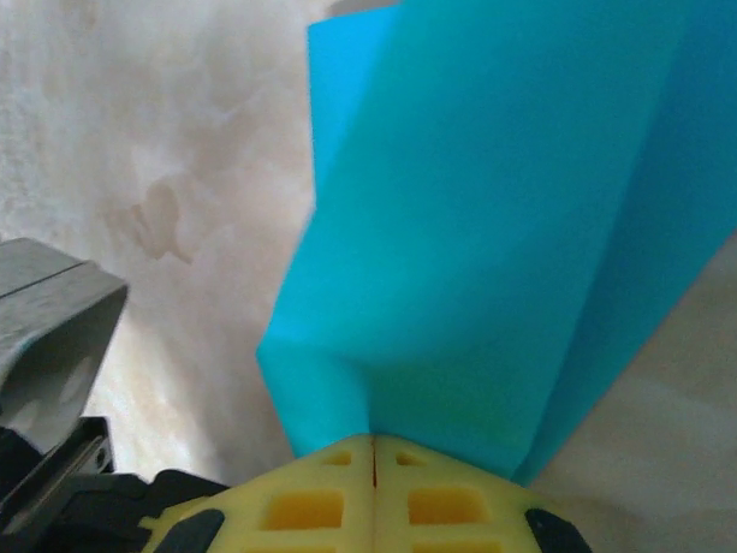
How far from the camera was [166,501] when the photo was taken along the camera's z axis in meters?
0.120

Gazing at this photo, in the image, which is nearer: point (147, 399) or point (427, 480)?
point (427, 480)

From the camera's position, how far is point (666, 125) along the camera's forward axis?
0.052 m

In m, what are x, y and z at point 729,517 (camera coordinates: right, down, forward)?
(0.047, 0.031, 0.060)

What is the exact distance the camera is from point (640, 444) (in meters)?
0.066

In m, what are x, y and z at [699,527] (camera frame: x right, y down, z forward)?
(0.045, 0.034, 0.063)

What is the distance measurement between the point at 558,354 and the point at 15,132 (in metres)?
0.342

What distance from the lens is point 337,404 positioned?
94mm

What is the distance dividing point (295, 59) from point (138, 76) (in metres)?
0.081

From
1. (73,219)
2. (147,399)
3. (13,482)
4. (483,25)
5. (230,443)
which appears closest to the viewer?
(483,25)

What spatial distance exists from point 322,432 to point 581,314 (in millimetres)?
63

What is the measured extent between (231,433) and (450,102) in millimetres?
135

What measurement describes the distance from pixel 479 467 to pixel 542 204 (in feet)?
0.148

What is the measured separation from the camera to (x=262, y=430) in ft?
0.472

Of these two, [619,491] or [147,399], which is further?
[147,399]

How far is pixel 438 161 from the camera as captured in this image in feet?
0.230

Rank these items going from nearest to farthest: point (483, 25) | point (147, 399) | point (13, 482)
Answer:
point (483, 25), point (13, 482), point (147, 399)

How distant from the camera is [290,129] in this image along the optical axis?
10.5 cm

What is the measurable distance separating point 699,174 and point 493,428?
0.045 m

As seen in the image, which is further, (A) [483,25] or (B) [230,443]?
(B) [230,443]

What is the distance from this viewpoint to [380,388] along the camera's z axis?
0.083 m

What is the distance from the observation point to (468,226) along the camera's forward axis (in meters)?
0.068

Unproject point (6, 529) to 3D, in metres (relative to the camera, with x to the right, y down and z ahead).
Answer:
(-0.081, 0.057, 0.105)
